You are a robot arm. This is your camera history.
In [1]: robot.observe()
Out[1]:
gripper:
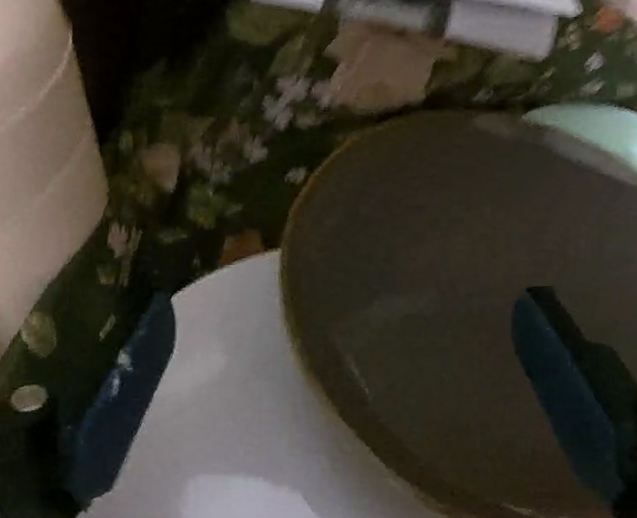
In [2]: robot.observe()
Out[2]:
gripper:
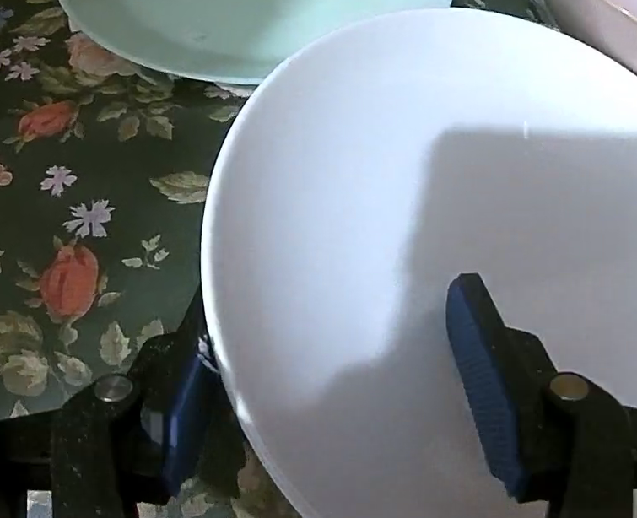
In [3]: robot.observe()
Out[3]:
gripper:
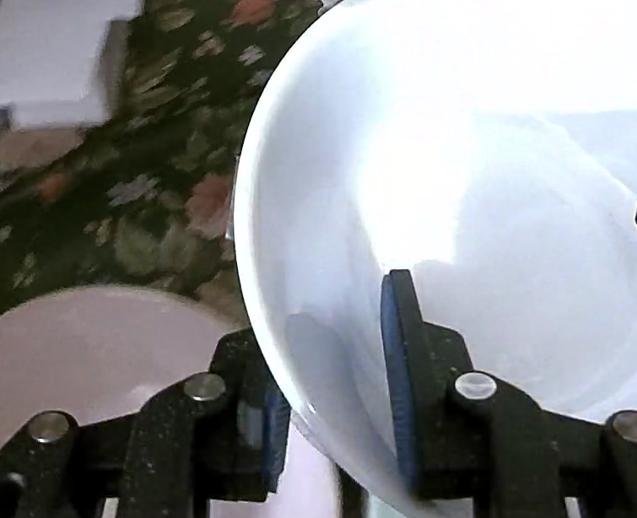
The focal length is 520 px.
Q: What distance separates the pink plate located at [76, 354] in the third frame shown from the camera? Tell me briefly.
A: 189 mm, roughly.
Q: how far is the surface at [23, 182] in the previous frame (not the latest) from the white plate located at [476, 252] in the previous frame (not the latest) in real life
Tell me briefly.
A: approx 142 mm
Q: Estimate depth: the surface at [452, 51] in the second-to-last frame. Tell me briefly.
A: Maybe 159 mm.
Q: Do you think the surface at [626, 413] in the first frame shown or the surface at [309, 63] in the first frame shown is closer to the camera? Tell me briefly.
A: The surface at [626, 413] in the first frame shown is closer to the camera.
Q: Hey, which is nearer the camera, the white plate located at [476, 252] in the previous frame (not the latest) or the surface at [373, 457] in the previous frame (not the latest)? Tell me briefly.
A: The surface at [373, 457] in the previous frame (not the latest) sits closer.
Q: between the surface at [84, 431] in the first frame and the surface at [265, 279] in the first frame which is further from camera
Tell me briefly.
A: I'd go with the surface at [265, 279] in the first frame.
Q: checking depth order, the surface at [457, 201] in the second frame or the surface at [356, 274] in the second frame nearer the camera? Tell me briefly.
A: It looks like the surface at [356, 274] in the second frame is nearer.
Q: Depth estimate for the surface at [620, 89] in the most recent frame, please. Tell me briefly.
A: It's roughly 131 mm from the lens.
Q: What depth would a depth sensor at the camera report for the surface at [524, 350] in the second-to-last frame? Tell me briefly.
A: Somewhere near 91 mm.
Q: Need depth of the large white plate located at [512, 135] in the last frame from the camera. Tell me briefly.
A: Approximately 142 mm.
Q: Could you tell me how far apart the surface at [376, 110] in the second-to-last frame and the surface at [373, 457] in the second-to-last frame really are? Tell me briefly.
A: I'd say 96 mm.
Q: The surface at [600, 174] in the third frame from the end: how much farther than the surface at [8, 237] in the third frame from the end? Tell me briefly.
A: About 101 mm.
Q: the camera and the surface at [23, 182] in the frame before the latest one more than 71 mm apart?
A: Yes.
